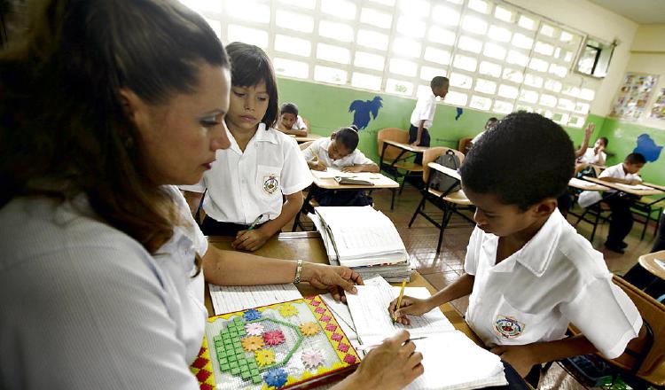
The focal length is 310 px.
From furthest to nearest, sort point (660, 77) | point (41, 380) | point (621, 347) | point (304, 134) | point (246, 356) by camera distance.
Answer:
point (660, 77) → point (304, 134) → point (621, 347) → point (246, 356) → point (41, 380)

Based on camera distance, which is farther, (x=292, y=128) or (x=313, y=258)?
(x=292, y=128)

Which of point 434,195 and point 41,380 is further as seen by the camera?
point 434,195

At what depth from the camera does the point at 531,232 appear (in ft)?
3.11

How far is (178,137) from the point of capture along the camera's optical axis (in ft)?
1.45

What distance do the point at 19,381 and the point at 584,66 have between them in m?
8.85

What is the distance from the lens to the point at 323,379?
25.3 inches

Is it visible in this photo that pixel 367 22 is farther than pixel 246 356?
Yes

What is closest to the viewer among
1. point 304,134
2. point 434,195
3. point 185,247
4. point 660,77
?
point 185,247

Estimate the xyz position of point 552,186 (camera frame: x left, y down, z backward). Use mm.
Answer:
(-562, -21, -795)

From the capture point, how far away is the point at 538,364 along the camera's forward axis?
1049 millimetres

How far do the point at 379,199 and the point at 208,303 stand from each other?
3978mm

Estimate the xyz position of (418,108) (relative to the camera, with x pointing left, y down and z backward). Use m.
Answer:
(-1.38, -1.39, -5.01)

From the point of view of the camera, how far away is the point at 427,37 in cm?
497

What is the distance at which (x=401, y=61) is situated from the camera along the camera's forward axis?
196 inches

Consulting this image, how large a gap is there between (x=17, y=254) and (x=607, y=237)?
5.86 m

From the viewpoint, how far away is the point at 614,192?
166 inches

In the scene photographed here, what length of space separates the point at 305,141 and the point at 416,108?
7.13ft

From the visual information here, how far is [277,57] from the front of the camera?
4.27 m

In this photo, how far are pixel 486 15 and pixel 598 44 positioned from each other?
319cm

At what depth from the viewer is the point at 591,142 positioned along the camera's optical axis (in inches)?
295

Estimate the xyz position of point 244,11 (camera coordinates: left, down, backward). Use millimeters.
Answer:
(1111, -2317, -3924)

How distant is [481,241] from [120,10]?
1179 millimetres
